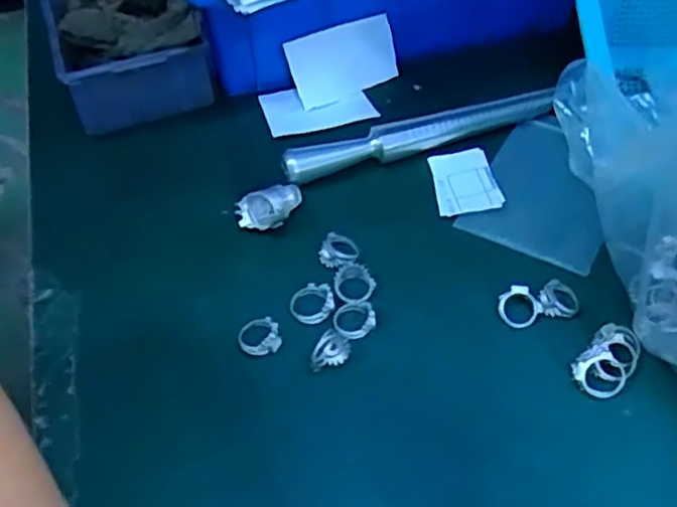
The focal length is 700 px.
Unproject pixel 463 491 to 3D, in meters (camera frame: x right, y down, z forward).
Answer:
(0.056, 0.106, 0.311)

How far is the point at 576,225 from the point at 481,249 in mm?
58

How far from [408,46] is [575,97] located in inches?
9.26

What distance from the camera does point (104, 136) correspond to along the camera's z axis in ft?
1.54

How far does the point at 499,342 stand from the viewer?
36.2 centimetres

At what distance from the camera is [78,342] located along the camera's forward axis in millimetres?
368

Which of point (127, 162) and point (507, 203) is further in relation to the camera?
point (127, 162)

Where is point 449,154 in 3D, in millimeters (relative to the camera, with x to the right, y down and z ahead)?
(71, -63, 446)

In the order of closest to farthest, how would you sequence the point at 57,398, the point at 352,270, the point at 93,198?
1. the point at 57,398
2. the point at 352,270
3. the point at 93,198

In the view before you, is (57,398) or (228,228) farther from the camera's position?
(228,228)

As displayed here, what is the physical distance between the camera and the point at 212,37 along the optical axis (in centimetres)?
43.9

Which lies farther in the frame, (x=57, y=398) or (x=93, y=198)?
(x=93, y=198)

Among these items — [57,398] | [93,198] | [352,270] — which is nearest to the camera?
[57,398]

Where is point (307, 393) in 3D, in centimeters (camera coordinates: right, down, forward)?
(-1.5, 6.9, 34.5)

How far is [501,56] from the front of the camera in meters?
0.50

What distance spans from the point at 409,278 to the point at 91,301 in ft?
0.58

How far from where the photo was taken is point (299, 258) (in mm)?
391

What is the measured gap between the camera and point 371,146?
0.44 m

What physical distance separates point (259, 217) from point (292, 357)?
9.1 cm

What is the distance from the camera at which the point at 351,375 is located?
351mm

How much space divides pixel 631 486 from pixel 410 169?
0.722ft

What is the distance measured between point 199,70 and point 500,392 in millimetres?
277

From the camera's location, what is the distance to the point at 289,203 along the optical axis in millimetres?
413
